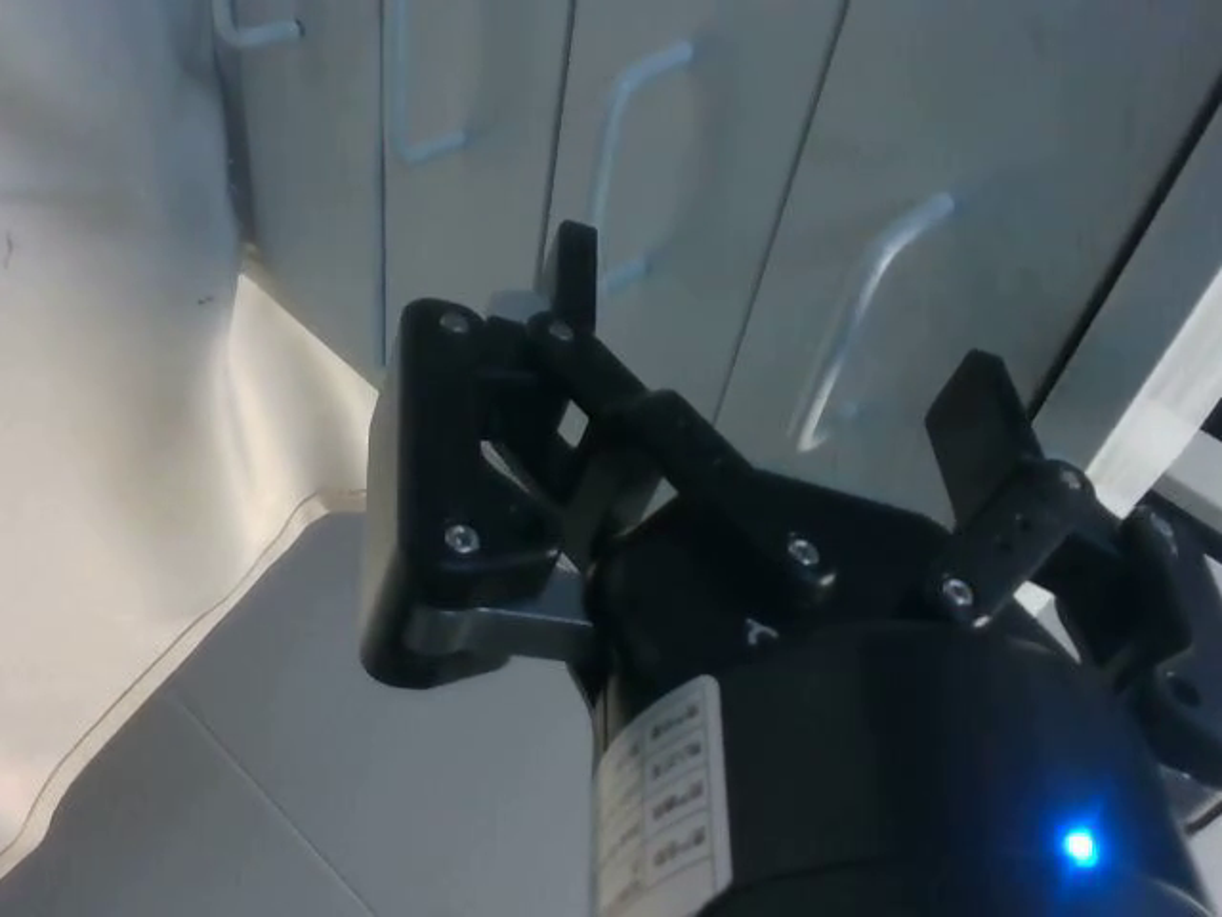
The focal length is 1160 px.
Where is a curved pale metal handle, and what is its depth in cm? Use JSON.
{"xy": [930, 211], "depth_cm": 25.7}
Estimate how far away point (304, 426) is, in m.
0.599
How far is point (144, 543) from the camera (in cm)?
56.9
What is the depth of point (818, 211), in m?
0.280
